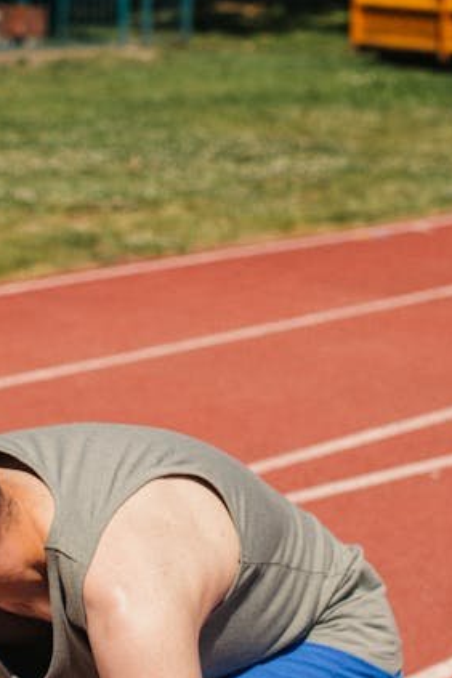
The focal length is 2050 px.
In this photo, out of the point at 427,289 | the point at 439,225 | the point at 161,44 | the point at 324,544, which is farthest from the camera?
the point at 161,44

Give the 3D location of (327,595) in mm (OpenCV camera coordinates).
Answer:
(188, 473, 3794)

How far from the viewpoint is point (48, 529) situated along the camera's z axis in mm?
3252

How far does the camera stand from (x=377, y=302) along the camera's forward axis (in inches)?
448

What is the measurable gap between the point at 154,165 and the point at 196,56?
10835 mm

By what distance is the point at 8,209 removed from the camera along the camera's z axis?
14367 millimetres

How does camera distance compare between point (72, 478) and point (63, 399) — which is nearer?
point (72, 478)

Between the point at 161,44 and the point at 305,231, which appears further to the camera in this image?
the point at 161,44

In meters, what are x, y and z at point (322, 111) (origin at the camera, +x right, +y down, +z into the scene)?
(0.99, -2.33, 21.03)

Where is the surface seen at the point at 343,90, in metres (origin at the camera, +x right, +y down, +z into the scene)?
(1.31, -2.77, 22.87)

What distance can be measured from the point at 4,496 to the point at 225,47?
26.5 meters

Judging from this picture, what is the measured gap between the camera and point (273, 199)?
15.0 m

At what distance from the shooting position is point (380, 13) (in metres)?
25.4

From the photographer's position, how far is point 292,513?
12.4ft

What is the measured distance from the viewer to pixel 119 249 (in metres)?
12.8

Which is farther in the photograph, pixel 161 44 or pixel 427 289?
pixel 161 44

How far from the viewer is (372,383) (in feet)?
31.0

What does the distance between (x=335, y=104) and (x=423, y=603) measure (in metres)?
15.5

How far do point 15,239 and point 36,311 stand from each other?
2.31 meters

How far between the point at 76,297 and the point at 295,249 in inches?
82.2

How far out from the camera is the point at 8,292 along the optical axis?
11434 millimetres

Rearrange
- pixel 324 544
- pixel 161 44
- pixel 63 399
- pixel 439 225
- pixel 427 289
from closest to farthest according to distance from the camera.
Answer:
pixel 324 544 < pixel 63 399 < pixel 427 289 < pixel 439 225 < pixel 161 44

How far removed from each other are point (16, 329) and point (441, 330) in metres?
2.19
